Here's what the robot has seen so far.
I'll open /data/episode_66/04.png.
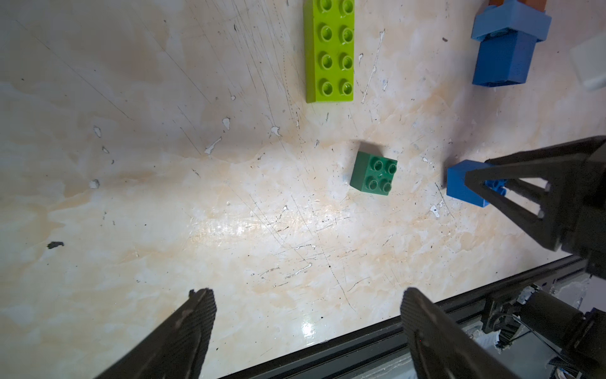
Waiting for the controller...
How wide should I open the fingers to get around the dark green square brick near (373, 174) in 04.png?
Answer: 3.6 centimeters
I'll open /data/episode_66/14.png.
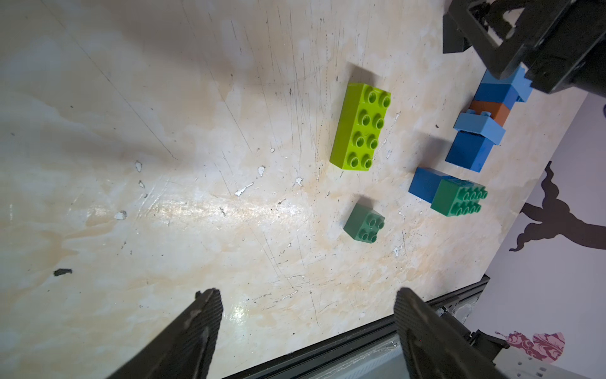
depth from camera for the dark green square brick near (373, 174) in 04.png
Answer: 18.6 centimeters
